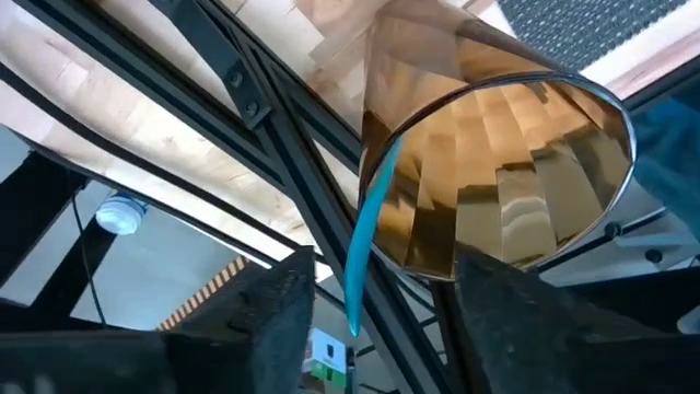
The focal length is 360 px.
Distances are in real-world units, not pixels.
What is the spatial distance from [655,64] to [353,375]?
2390 millimetres

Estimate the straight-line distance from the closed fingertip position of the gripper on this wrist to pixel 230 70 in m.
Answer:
0.151

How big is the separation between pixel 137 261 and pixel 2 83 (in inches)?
53.27

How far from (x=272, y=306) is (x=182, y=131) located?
24.1cm

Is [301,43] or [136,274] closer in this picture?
[301,43]

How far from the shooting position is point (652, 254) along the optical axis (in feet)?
6.043

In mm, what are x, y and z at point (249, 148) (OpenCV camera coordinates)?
(-70, -35, 239)

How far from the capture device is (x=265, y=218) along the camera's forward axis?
0.331 metres

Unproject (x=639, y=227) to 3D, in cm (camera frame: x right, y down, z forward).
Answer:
(139.3, 13.0, 170.8)

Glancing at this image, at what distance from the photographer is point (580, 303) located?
6.9cm

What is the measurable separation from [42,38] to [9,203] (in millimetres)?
254

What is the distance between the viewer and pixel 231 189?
1.006 feet

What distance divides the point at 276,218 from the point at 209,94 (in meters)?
0.131

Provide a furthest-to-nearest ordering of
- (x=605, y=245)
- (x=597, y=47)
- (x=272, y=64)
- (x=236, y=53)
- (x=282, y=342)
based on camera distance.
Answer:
(x=605, y=245) → (x=597, y=47) → (x=272, y=64) → (x=236, y=53) → (x=282, y=342)

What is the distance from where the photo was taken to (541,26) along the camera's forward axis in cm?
23.7

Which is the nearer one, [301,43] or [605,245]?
[301,43]

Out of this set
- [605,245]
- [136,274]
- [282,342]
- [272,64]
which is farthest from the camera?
[605,245]

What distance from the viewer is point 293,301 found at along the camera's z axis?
3.05 inches

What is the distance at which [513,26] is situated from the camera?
23.5cm

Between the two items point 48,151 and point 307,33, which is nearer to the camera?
point 307,33

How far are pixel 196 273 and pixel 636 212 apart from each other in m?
2.016

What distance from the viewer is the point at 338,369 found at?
2258 mm

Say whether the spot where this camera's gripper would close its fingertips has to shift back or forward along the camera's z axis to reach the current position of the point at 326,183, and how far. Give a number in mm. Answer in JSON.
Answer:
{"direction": "forward", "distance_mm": 91}

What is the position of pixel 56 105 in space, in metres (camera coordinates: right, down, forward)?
(-0.212, -0.067, 0.249)

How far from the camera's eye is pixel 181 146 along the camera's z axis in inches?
10.84

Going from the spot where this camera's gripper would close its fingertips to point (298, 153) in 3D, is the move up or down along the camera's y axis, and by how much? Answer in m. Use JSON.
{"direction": "up", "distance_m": 0.045}

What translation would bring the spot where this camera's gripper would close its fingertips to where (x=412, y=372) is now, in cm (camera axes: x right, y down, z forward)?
(2.1, 7.2, 7.7)
